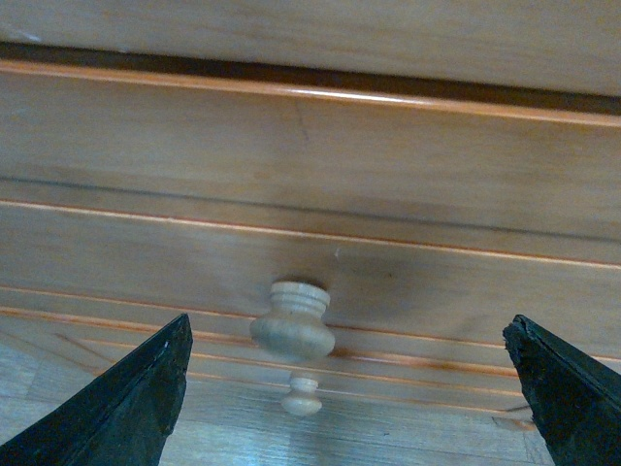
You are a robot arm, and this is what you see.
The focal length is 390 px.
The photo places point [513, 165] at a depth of 6.2 centimetres.
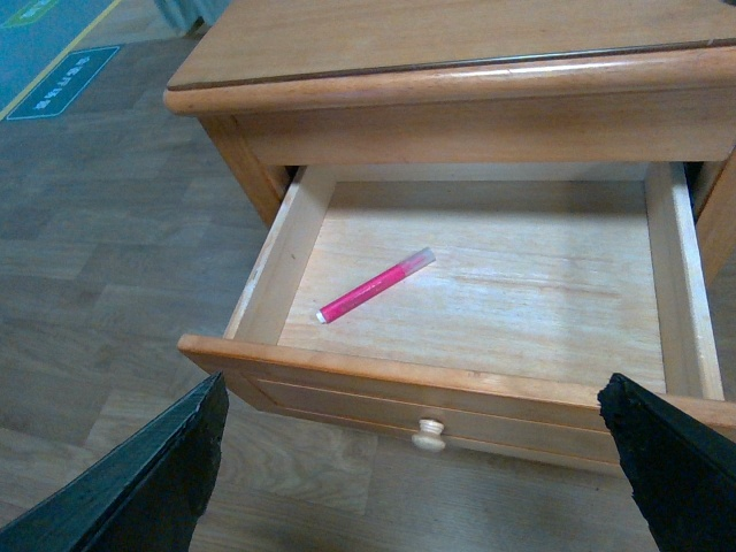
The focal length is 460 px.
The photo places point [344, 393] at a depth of 33.6 centimetres.
